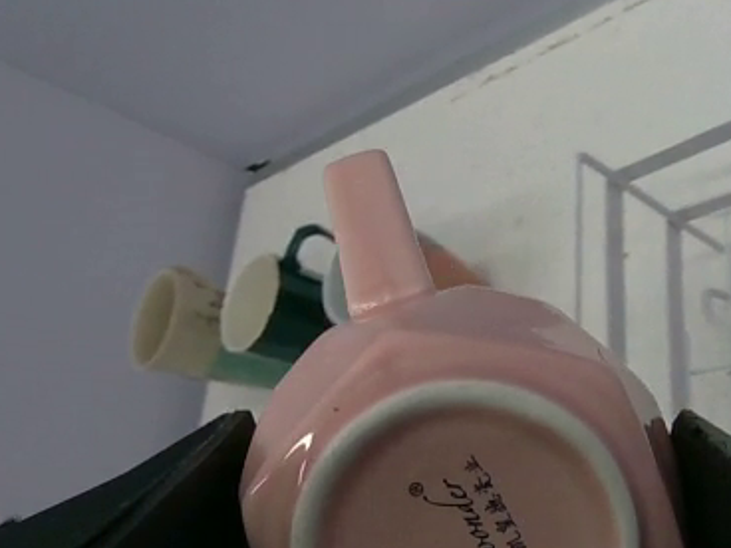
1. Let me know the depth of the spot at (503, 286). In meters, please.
I'd estimate 0.567m.
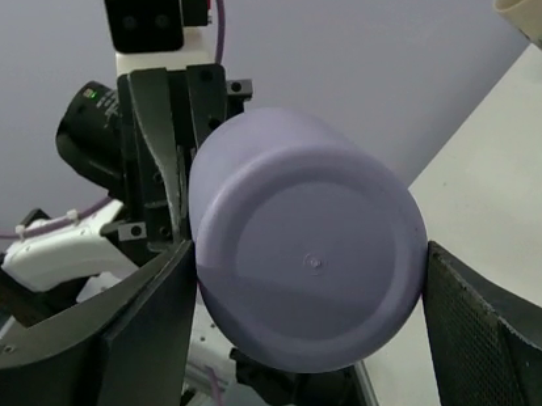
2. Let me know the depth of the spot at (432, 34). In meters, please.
I'd estimate 0.757m.
